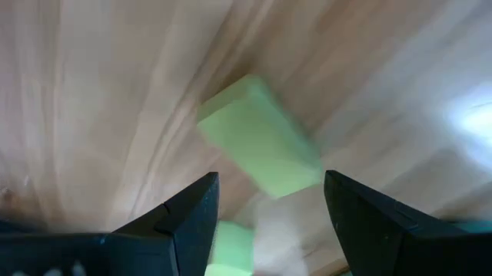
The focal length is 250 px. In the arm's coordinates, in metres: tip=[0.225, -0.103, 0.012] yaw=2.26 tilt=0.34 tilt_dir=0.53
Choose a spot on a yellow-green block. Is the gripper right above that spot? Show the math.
Yellow-green block: pixel (244, 123)
Where the gripper would land: (274, 164)
Error right in the image: about -0.014 m
Error up in the image: about 0.023 m
Image right, in the arm's axes = (cos(yaw), sin(yaw)) = (cos(2.26), sin(2.26)) = (-0.636, 0.772)
Image up, in the arm's axes = (-sin(yaw), cos(yaw)) = (-0.772, -0.636)
Move = error right * image right + error up * image up = -0.014 * (-0.636, 0.772) + 0.023 * (-0.772, -0.636) = (-0.009, -0.025) m
Target = tip + move = (0.225, -0.103) + (-0.009, -0.025) = (0.216, -0.128) m
Length of the move = sqrt((-0.009)^2 + (-0.025)^2) = 0.027 m
Lined up (within 0.02 m)? 0.027 >= 0.02, so no
